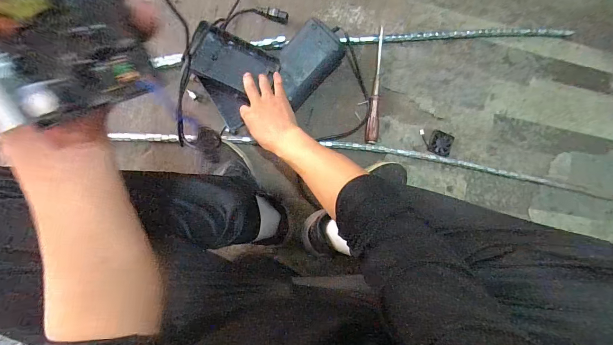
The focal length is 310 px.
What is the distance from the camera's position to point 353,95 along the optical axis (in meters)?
0.681

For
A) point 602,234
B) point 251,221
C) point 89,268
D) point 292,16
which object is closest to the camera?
point 89,268

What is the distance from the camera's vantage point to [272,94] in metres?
0.536

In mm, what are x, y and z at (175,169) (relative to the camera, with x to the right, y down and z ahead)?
(-278, -7, 656)

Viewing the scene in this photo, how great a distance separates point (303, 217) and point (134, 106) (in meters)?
0.411

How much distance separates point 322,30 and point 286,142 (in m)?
0.260

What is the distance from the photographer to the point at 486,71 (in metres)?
0.731

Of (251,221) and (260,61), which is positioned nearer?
(251,221)

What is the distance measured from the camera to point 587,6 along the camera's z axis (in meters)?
0.789

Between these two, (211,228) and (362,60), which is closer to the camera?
(211,228)

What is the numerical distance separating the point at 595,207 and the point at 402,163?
54.0 centimetres

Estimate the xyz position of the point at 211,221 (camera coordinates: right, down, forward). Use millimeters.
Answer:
(-145, 75, 473)

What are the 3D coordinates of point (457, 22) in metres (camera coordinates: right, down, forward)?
(0.341, -0.337, 0.698)

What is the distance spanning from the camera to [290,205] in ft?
2.172

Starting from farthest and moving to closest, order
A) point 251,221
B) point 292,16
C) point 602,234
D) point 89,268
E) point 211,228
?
point 602,234
point 292,16
point 251,221
point 211,228
point 89,268

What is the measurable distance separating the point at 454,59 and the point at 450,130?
163 mm

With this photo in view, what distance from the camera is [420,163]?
0.696 meters

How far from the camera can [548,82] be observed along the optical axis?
0.747 m

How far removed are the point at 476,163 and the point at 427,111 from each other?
0.166m

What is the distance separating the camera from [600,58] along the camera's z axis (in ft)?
2.529

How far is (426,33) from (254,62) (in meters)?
0.396

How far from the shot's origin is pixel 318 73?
0.621m

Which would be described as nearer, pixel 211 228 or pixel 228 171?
pixel 211 228
